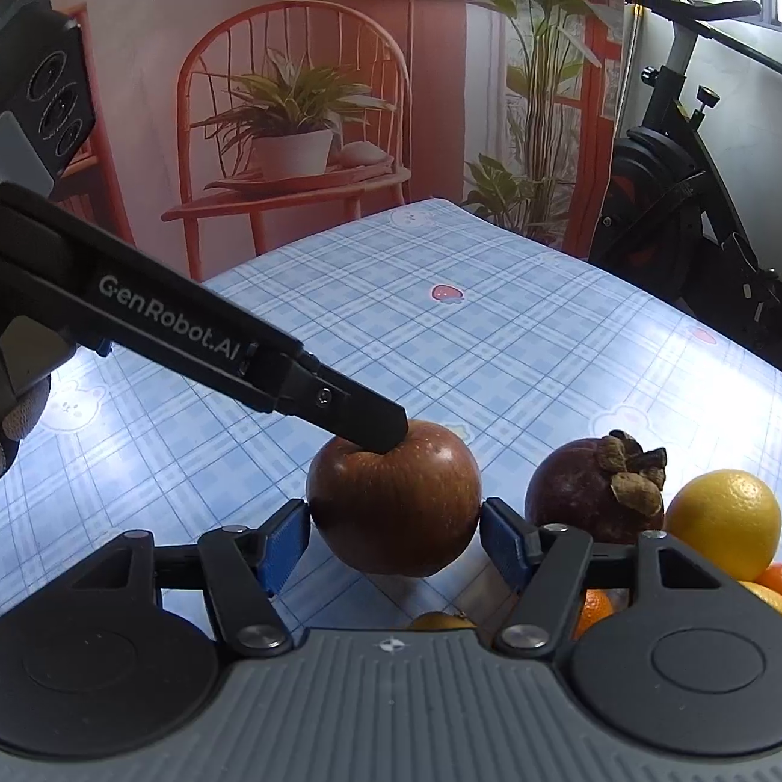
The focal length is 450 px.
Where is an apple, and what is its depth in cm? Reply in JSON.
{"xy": [396, 500], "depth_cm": 11.4}
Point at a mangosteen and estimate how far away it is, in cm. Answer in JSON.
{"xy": [589, 494], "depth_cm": 13.8}
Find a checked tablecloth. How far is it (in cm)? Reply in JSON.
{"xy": [455, 350], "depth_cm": 28.3}
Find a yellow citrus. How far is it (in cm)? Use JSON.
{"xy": [722, 524], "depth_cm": 12.8}
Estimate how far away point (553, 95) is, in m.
0.713
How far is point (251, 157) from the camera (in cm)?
65.8
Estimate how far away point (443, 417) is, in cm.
24.0
